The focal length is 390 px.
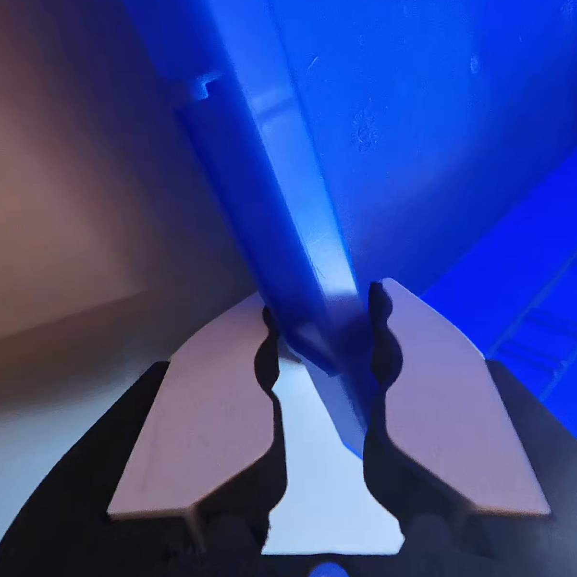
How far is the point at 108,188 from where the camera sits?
0.122 meters

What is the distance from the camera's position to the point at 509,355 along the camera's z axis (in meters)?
0.158

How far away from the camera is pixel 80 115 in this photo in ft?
0.375

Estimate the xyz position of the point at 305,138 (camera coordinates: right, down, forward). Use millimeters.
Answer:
(4, -31, 84)

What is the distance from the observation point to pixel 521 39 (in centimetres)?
20.0

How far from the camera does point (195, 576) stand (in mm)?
49

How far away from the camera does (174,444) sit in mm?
74

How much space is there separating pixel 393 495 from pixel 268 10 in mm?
91

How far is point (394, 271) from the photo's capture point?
7.34 inches

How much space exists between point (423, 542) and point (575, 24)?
11.88 inches

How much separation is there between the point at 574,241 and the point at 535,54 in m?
0.106

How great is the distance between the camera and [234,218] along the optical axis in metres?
0.101

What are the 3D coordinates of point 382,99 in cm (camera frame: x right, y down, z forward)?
(3.9, -7.5, 15.8)

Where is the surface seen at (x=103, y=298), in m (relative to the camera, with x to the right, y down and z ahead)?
(-0.057, 0.004, 0.129)

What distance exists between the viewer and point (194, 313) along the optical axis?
146 millimetres
